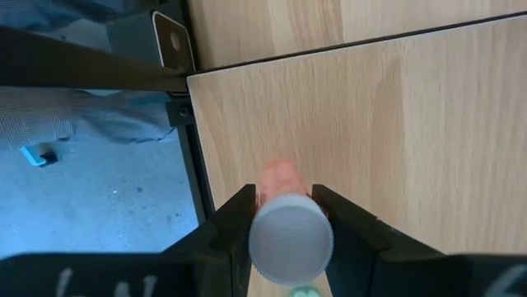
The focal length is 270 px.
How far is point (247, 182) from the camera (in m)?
0.151
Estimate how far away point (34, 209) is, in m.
1.004
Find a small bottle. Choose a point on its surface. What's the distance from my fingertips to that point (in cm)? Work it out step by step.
Where the fingertips would meet: at (290, 194), depth ≈ 10.9 cm
Small bottle: at (291, 231), depth ≈ 7.5 cm
Ahead = object depth − fingertip depth = 7.5 − 10.9 = -3.4 cm
Right of the fingertips ≈ -0.3 cm
Down from the fingertips ≈ 0.5 cm
Straight-line distance = √(ahead² + right² + down²) = √((-3.4)² + (-0.3)² + 0.5²) = 3.4 cm
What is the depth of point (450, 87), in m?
0.132
